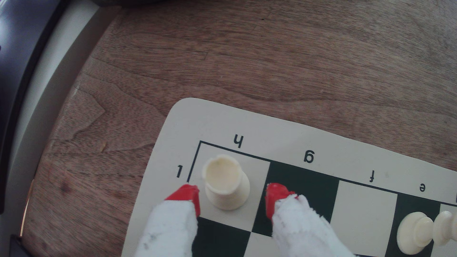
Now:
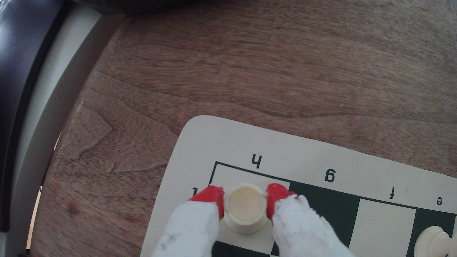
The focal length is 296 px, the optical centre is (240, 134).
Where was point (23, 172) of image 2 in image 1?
[19, 155]
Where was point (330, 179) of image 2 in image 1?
[309, 160]
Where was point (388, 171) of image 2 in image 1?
[367, 155]
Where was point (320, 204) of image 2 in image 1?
[300, 185]
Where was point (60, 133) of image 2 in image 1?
[56, 116]
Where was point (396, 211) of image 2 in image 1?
[377, 194]
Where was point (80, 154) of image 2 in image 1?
[74, 135]
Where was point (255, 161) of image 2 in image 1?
[237, 141]
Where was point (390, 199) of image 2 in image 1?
[371, 182]
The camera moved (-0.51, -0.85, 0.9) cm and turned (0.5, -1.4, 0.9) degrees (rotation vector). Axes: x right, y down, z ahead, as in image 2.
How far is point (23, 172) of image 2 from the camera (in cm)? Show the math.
Match in image 1: (19, 155)
Lens distortion: too large to triangulate
Depth ≈ 15.3 cm
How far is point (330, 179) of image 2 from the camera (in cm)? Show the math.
Match in image 1: (309, 160)
Lens distortion: too large to triangulate
Depth ≈ 13.8 cm
